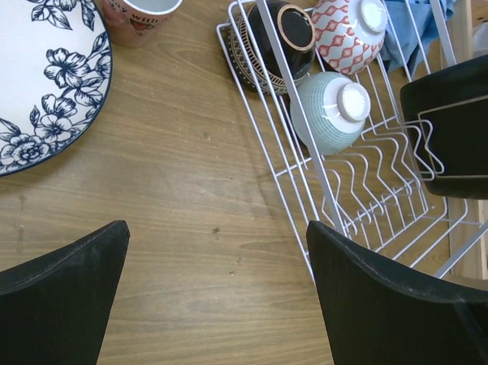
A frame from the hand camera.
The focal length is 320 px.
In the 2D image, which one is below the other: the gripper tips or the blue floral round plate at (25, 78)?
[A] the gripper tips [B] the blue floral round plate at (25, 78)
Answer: A
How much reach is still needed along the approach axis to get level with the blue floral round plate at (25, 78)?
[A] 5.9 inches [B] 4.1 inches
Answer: A
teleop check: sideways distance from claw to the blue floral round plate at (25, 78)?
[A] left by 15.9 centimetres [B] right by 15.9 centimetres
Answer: A
